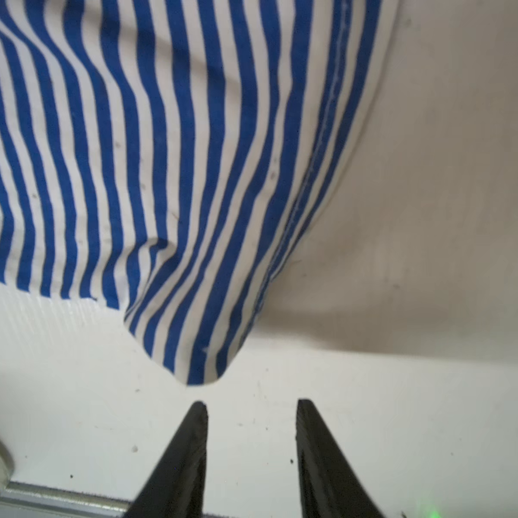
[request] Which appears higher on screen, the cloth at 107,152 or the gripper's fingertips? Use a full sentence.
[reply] In the image, the cloth at 107,152 appears higher than the gripper's fingertips.
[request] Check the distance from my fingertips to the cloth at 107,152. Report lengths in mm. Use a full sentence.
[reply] Measured at the fingertips, my distance to the cloth at 107,152 is 94 mm.
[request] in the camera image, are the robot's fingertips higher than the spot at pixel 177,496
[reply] Yes.
